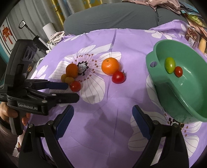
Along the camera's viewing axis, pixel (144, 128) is 0.070 m out.
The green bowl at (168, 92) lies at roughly 0.083 m from the camera.
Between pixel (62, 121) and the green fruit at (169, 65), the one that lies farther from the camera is the green fruit at (169, 65).
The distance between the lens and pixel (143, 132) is 0.070 m.
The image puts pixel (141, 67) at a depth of 0.165 m.
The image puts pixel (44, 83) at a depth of 0.150 m.
